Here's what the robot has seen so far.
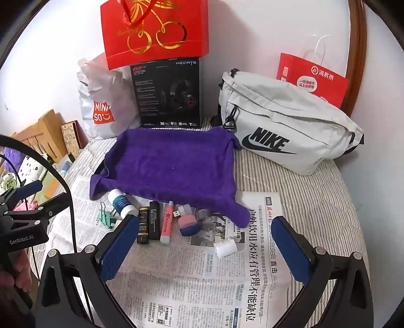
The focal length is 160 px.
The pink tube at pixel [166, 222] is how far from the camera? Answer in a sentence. I'd say 269 millimeters.
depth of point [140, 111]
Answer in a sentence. I'd estimate 459 millimeters.
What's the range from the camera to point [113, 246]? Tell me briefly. Depth: 68 millimeters.
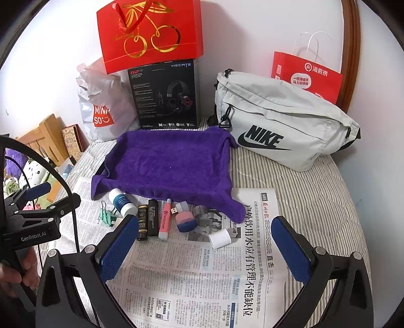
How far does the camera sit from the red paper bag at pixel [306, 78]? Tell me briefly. 323 millimeters, roughly.
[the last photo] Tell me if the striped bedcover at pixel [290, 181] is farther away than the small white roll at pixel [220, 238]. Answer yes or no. Yes
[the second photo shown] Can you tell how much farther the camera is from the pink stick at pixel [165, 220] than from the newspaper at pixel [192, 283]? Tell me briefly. 75 millimeters.
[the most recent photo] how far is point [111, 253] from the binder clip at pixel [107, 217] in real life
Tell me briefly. About 265 millimeters, straight-line.
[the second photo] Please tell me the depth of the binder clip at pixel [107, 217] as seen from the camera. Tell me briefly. About 274 millimeters from the camera.
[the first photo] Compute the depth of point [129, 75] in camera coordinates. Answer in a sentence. Point [129, 75] sits about 422 millimeters away.
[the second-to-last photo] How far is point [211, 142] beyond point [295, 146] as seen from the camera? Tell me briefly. Estimated 107 millimeters.
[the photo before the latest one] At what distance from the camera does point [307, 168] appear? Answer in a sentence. I'd estimate 331 millimeters.
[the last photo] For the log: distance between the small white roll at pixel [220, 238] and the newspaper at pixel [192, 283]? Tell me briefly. roughly 90 millimeters
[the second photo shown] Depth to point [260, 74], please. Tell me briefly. Depth: 429 millimeters.
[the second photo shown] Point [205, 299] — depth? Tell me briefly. 184 millimeters.
